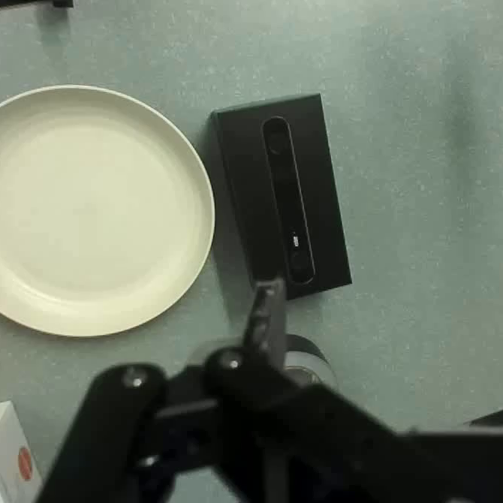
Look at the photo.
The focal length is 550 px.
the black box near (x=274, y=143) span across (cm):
10.3
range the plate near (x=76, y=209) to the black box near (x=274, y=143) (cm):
21.6
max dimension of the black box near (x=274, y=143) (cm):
19.9
